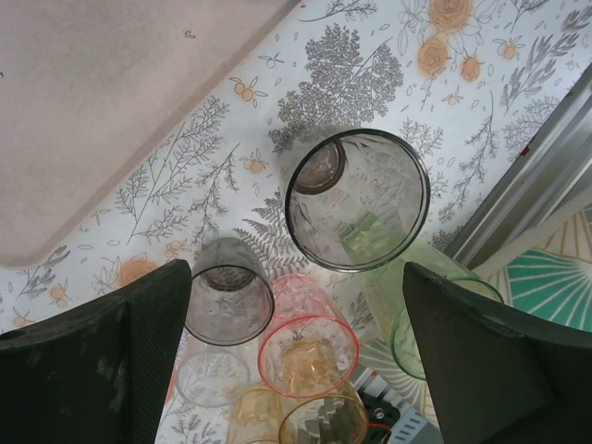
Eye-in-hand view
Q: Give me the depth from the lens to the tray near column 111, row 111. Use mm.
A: 287 mm
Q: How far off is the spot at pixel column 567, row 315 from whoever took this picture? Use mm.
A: 286 mm
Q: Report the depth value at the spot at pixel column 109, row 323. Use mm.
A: 85 mm
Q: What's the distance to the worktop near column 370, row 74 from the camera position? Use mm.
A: 311 mm
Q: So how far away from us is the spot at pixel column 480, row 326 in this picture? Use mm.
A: 84 mm
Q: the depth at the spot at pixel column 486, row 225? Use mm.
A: 382 mm
